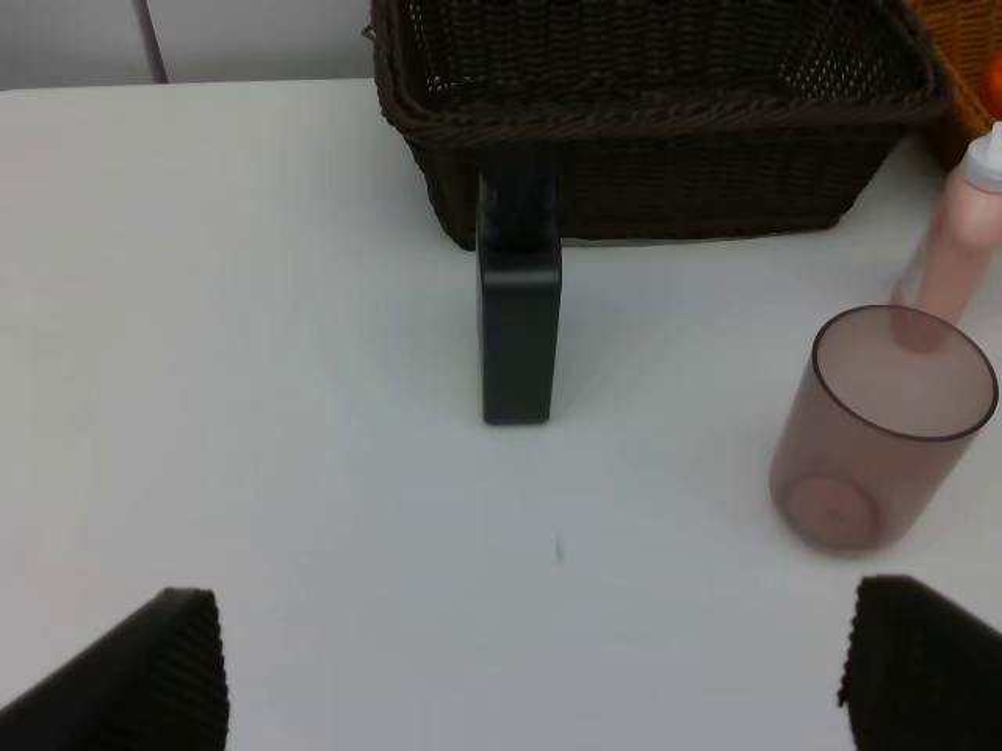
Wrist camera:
[request] The dark green pump bottle at (x=517, y=321) is the destination. Which way should the pink white-capped bottle at (x=954, y=252) be pushed: left or right?
a. left
b. right
[reply] a. left
[request] For the purplish cup to end up at the deep dark brown basket at (x=658, y=157), does it shift right or left?
a. left
b. right
[reply] a. left
[request] The pink white-capped bottle at (x=954, y=252) won't move. To reach it, does the purplish cup go up or down in the image?
a. down
b. up
[reply] b. up
